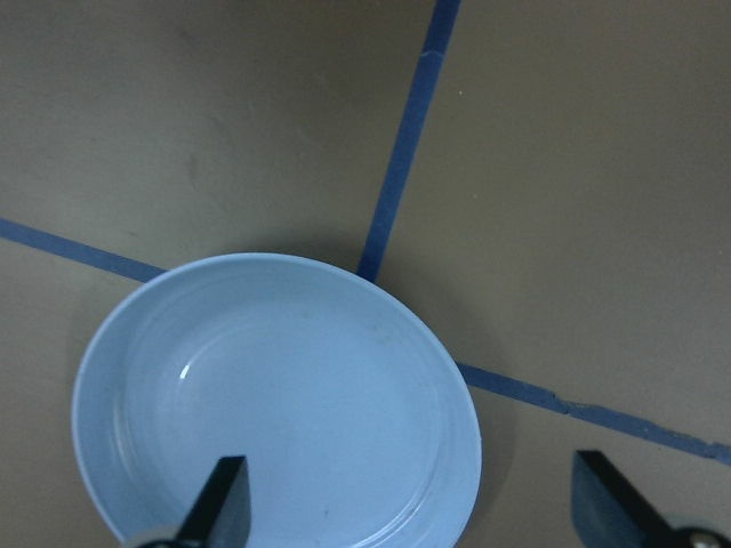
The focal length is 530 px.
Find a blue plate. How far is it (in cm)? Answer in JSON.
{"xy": [278, 360], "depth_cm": 26.2}
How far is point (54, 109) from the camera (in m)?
0.248
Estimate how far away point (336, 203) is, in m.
0.245
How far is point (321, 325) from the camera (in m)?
0.252
